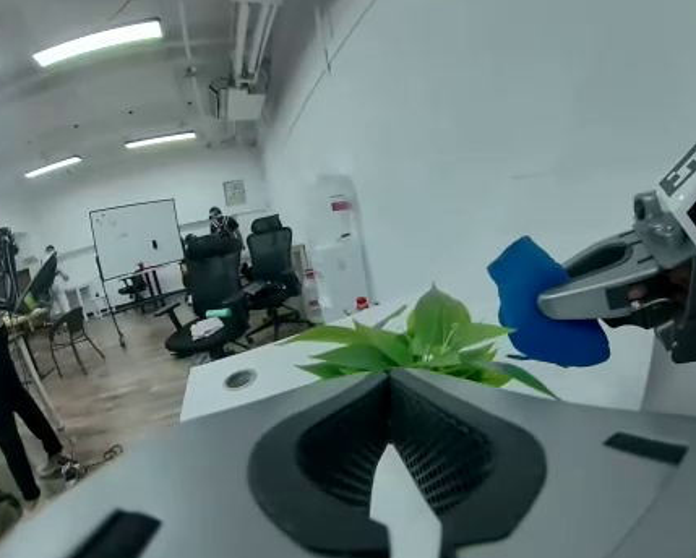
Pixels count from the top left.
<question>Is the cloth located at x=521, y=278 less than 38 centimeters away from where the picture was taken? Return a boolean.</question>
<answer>True</answer>
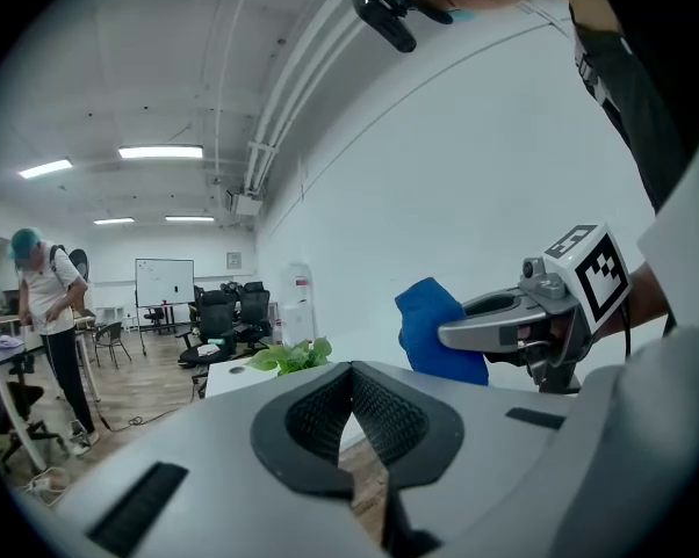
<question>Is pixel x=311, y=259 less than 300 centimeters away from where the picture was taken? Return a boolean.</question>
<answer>True</answer>
